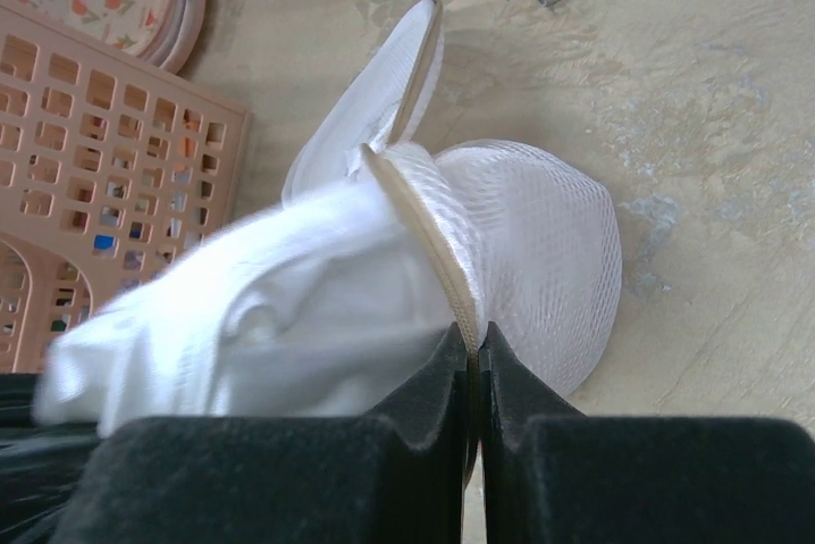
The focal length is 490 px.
**Lateral shift needed to align the end effector with the laundry bag at column 404, row 261 in cm?**
2.0 left

**How far left or right of the fingertips is the basket at column 117, row 142 in cm?**
23.9 left

**Robot self-check: advance 8 centimeters in gripper direction; still short of the basket at column 117, row 142? (Y/N)**
Y.

**In the direction the fingers point, how far is the laundry bag at column 404, row 261 ahead of the jaws in cm? Digits only.**
1.1

